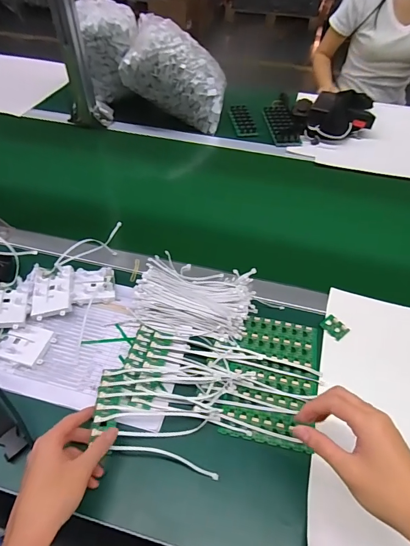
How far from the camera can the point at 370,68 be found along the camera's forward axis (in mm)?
1184

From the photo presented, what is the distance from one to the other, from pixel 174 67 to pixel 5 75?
0.569 metres

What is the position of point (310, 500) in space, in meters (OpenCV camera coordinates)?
(0.121, 0.261, 0.416)

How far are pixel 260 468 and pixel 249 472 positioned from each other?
1.4 cm

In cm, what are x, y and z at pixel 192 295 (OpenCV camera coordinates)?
(-1.9, 3.5, 56.9)

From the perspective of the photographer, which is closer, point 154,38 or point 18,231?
point 18,231

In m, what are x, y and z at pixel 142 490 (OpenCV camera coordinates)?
(-0.071, 0.247, 0.412)

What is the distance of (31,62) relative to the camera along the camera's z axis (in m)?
1.123

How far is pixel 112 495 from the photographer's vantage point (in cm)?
40.5

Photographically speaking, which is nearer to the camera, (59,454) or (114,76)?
(59,454)

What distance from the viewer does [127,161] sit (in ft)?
3.630

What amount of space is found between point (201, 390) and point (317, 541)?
0.204 meters

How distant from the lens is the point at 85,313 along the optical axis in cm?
54.8

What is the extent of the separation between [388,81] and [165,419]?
50.89 inches

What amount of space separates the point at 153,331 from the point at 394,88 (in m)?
1.222

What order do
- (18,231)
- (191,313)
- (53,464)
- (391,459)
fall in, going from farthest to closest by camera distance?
(18,231)
(191,313)
(53,464)
(391,459)

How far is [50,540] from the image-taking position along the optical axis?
32.5 cm

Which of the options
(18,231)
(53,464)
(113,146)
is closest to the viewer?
(53,464)

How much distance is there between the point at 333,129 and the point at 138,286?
642 mm

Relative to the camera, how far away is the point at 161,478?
42.4 centimetres

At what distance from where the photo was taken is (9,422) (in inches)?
17.87

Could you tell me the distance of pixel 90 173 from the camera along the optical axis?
1090 mm

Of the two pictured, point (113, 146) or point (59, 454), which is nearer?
point (59, 454)
